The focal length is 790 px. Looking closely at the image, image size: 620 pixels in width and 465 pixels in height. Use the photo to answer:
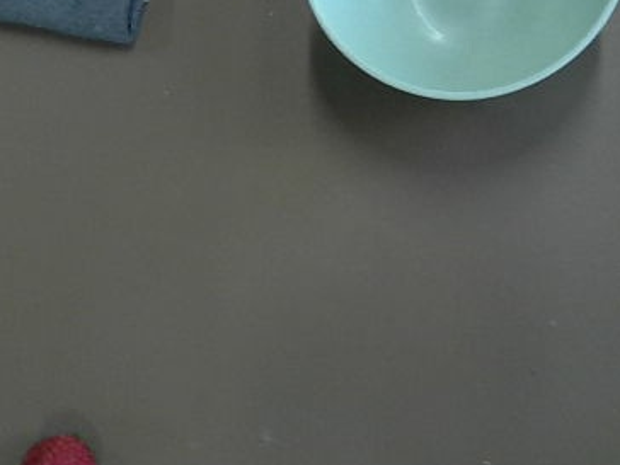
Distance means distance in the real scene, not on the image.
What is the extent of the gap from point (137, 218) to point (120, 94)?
63mm

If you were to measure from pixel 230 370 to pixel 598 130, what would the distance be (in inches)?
7.96

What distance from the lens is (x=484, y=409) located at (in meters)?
0.350

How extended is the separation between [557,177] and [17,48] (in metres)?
0.279

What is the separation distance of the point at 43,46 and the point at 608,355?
313mm

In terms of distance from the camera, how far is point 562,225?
34.4 centimetres

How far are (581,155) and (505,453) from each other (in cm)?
13.6

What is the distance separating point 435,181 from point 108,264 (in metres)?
0.163

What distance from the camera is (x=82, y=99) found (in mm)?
405

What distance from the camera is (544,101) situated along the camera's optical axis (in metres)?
0.348

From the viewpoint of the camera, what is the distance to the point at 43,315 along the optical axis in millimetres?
404

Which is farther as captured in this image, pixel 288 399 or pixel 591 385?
pixel 288 399

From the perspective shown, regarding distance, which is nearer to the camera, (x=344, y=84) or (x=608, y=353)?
(x=608, y=353)

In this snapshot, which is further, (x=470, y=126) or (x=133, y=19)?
(x=133, y=19)

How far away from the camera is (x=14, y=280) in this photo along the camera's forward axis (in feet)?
1.342

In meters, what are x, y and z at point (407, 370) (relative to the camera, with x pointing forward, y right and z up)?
(0.359, 0.044, -0.062)

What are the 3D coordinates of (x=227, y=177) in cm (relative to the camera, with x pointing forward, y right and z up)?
(38.4, -3.9, 2.6)

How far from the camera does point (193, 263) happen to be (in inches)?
15.22

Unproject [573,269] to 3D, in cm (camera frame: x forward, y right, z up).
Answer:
(34.3, 11.7, -1.7)

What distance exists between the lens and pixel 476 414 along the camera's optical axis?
35.1 cm

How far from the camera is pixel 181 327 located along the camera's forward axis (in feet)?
1.269
